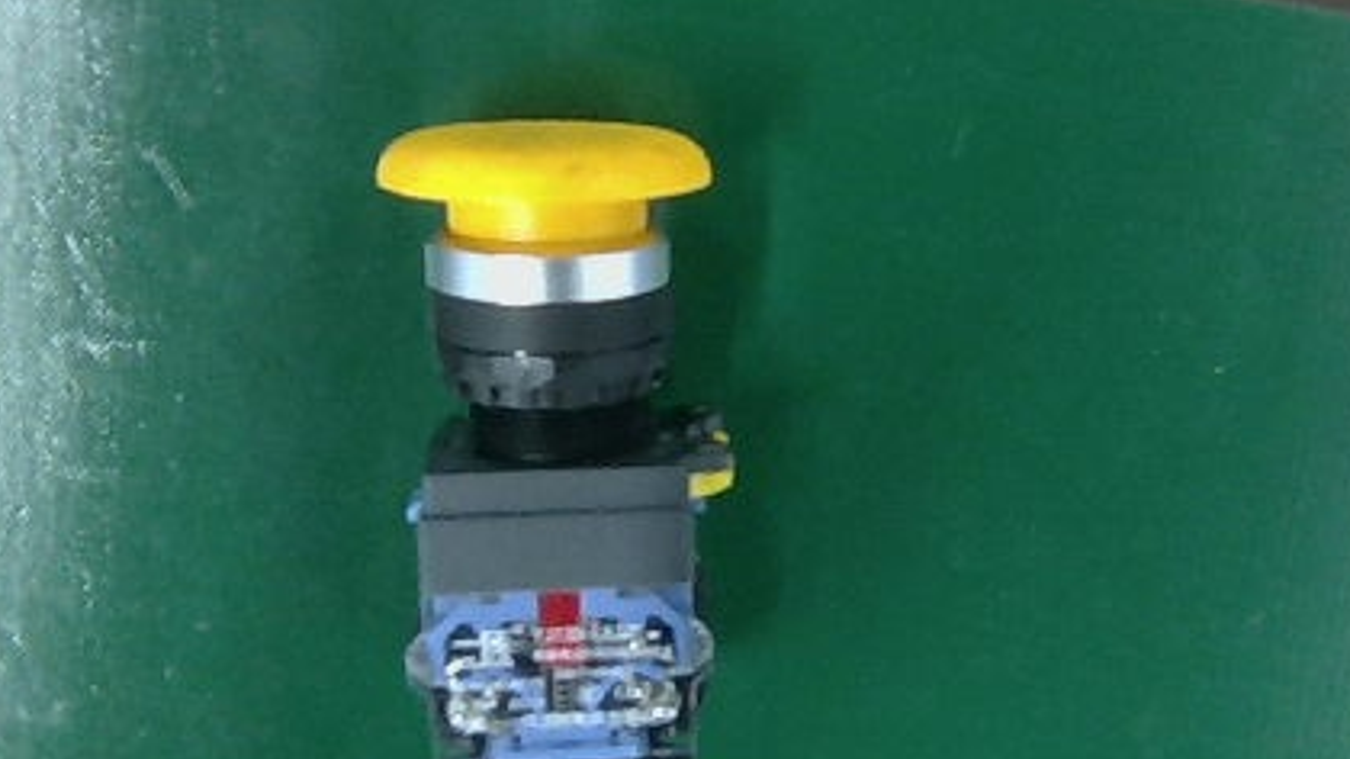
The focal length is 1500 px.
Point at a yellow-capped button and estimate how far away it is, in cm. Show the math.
Position in the image: (525, 184)
Edge pixels: (380, 184), (708, 184)
Apparent span = 708 - 380 = 328 px
Actual span ≈ 4.0 cm
Distance = focal length * actual span / apparent span = 1500 * 4.0 / 328 = 18.3 cm
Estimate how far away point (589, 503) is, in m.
0.175
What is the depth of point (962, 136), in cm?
19.9
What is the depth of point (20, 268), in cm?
19.3
